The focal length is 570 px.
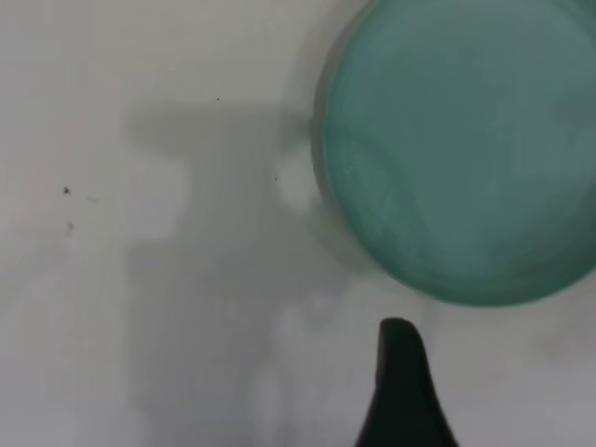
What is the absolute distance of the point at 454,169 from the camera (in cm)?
35.3

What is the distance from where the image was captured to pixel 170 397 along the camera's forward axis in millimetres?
356

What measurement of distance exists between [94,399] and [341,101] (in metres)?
0.23

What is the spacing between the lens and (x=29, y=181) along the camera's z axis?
0.33 m

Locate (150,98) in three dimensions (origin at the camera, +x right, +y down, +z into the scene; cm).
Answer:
(-8.9, -7.7, 33.2)

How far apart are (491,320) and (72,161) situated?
0.28 metres

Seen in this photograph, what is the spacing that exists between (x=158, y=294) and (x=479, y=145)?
21.6 cm

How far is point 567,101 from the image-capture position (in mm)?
356

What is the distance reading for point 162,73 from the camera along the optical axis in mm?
332

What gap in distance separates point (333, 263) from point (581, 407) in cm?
19.6

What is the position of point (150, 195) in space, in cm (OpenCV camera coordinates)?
(-9.1, -2.1, 33.9)

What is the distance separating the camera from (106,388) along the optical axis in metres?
0.35

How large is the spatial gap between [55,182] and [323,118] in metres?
0.16

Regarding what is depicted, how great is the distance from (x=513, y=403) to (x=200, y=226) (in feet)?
0.77

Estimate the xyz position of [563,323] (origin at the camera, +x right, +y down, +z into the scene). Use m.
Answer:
(0.169, 0.061, 0.376)

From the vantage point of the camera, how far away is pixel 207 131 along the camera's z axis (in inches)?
13.30

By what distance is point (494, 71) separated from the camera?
34.8cm

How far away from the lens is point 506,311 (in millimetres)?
371
